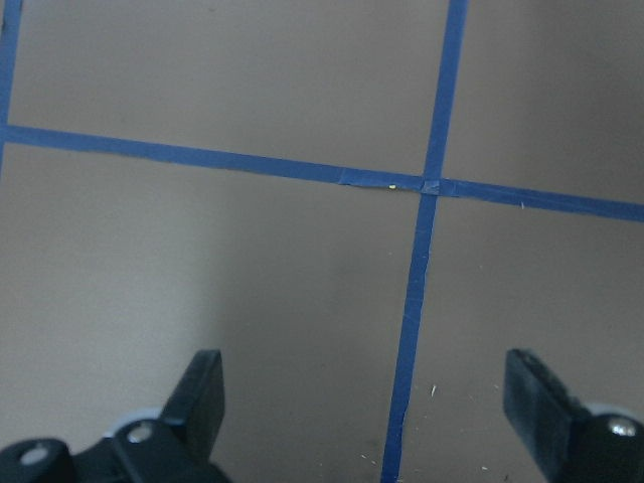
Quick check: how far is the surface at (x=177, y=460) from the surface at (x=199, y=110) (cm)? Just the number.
21
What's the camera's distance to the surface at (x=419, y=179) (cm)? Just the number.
26
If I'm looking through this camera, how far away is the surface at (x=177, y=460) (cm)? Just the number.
8
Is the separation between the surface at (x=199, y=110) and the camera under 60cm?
yes
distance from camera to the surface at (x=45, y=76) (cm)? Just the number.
26
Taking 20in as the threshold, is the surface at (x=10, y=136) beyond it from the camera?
no
